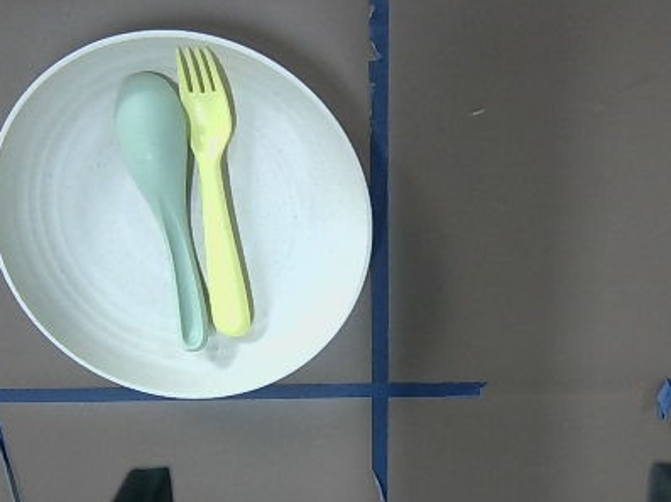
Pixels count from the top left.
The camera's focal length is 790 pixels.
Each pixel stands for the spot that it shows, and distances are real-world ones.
So how far is point 289,382 from point 144,396? 8.9 cm.
what's the real distance point 463,283 to point 646,423 14.6 cm.
what's the real distance point 281,223 to point 590,406 21.4 cm.
Point 281,223 is less than 70 cm from camera, true? (Y/N) Y.
Point 271,327 is how far from the camera? 45.0 cm.
Please tell me the depth of point 144,396 as seen from the camera. 47.6 cm.
Say the depth of point 289,382. 47.1 cm.
How far does the camera sit from point 463,283? 44.4 cm.
